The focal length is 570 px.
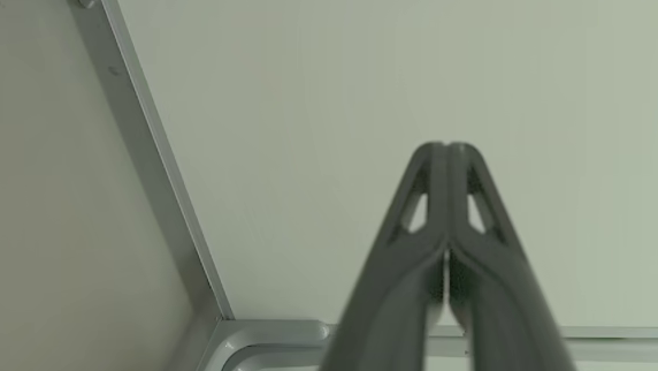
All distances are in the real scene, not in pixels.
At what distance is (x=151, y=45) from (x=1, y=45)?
0.498ft

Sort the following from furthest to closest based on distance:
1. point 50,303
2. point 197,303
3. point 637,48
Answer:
point 197,303, point 50,303, point 637,48

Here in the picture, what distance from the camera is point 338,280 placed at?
35.63 inches

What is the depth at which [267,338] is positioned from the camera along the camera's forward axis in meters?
1.003

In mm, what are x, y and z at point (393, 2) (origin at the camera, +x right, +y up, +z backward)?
(72, 203, -607)

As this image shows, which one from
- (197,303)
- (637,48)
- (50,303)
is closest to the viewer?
(637,48)

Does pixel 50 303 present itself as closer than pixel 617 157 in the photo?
No

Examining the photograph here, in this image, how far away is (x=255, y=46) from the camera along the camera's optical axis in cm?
68.3

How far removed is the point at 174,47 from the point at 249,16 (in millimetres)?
110

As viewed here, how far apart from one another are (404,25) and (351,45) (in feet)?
0.224

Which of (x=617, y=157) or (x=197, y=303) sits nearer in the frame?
(x=617, y=157)

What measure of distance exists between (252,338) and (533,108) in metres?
0.620

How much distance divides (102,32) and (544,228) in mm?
657

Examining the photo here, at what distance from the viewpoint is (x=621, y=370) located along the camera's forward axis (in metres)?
0.877

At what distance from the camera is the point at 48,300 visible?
2.383 feet

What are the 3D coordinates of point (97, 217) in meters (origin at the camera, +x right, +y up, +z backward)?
(-0.297, -0.039, -0.802)

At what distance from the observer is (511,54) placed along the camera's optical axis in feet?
2.001

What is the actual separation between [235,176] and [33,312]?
0.278 meters

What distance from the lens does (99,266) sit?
0.811 meters

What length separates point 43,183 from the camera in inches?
28.05

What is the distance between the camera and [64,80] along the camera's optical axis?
733mm

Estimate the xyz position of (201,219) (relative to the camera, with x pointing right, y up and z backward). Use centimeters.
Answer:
(-18.2, -4.8, -88.6)
